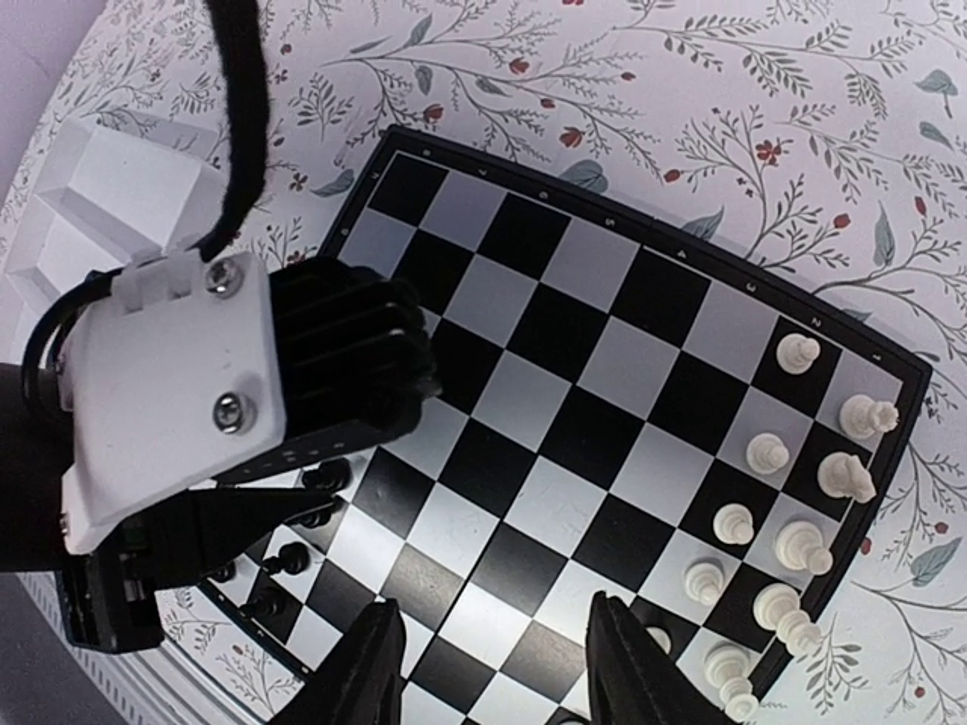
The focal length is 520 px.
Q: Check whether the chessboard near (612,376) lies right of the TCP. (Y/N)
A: Y.
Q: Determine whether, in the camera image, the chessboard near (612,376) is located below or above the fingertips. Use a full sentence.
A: The chessboard near (612,376) appears above the fingertips in the camera image.
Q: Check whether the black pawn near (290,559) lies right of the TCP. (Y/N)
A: N.
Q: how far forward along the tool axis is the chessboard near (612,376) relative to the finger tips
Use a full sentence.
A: The remaining forward travel before the fingers are even with the chessboard near (612,376) is 11.6cm.
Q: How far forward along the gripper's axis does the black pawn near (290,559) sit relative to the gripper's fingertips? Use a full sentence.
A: The along-axis distance from the fingertips to the black pawn near (290,559) works out to 9.9cm.
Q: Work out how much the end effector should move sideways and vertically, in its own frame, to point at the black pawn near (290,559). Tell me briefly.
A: Shift 9.4cm left and 9.4cm down.
